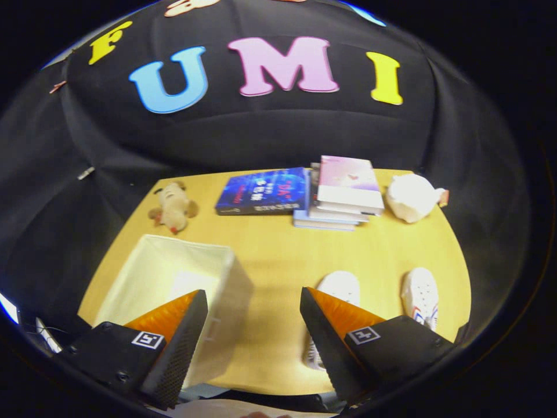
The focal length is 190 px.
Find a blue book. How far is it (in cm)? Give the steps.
Position in the image: (261, 191)
Edges: (218, 199), (310, 189)
Apparent size = sqrt((310 - 218)**2 + (199 - 189)**2) = 93 px
Actual size ~ 27.7 cm
Distance = focal length * actual size / apparent size = 190 * 27.7 / 93 = 56.6 cm
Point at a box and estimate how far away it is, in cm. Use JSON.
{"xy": [170, 278], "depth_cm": 39.8}
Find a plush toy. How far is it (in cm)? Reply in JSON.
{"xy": [173, 208], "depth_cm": 57.7}
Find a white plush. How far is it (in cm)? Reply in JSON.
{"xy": [412, 197], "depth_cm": 36.8}
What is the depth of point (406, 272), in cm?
31.8
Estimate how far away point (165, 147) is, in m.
0.762
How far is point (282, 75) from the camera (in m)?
0.476
